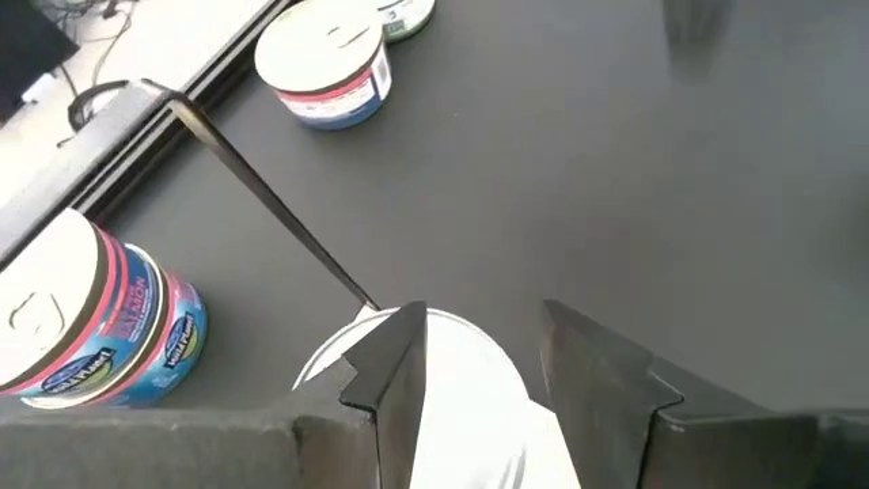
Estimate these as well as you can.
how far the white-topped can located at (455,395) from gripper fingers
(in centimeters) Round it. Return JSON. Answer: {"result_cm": 3}
